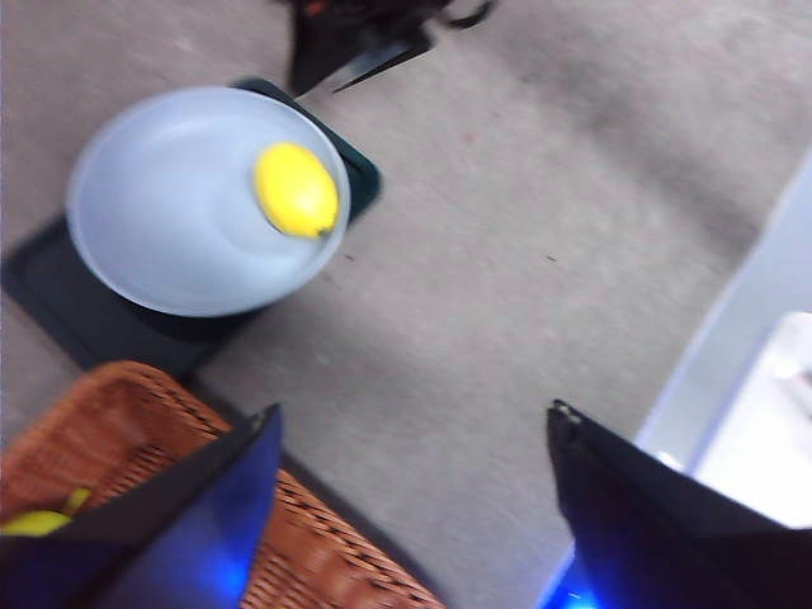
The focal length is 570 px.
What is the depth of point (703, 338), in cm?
46.1
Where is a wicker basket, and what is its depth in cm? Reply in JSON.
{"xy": [116, 420], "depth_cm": 36.9}
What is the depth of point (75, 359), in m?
0.410
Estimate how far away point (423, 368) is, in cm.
43.0
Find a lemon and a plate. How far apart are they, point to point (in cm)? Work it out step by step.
Lemon: at (294, 189), depth ≈ 42.2 cm
Plate: at (166, 216), depth ≈ 45.9 cm
Gap in the image plane ≈ 11.0 cm
Depth gap = 45.9 - 42.2 = 3.7 cm
Total distance = sqrt(gap in the image plane^2 + depth gap^2) = sqrt(11.0^2 + 3.7^2) = 11.6 cm
